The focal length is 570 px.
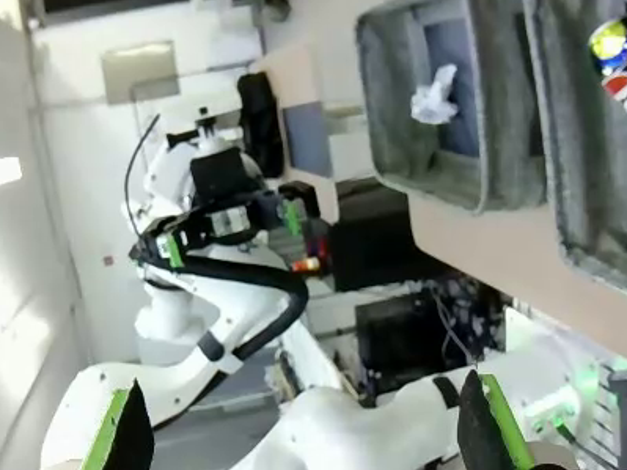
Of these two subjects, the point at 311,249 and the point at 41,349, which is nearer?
the point at 311,249

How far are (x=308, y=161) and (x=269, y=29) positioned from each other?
352.3 cm

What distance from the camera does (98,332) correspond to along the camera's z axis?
538.9cm

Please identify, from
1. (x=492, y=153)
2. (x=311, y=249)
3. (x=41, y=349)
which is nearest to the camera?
(x=492, y=153)

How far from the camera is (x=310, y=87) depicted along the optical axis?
1731 mm

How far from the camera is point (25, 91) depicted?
4739 mm

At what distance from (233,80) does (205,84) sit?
0.865 feet

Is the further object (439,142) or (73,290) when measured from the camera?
(73,290)

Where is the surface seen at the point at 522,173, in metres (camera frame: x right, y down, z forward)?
(0.190, -0.055, 0.501)

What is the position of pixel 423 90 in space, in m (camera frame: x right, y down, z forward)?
(0.137, -0.177, 0.690)

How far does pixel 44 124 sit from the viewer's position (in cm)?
500.8

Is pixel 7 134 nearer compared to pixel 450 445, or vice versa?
pixel 450 445

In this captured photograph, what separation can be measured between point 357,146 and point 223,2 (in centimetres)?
361.9

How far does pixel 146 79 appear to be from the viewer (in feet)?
16.629

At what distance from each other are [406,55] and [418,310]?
6.645 ft

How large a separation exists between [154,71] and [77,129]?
91.7 centimetres

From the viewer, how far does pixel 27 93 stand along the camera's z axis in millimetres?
4780

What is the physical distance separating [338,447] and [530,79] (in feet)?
1.530

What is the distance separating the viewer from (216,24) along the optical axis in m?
5.022

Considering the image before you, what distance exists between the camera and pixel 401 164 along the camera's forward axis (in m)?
0.758

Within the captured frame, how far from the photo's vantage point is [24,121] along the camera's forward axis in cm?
463.5

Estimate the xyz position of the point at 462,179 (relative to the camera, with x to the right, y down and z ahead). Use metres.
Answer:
(0.175, -0.064, 0.658)

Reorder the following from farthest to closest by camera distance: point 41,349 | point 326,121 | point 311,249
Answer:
point 41,349 → point 311,249 → point 326,121
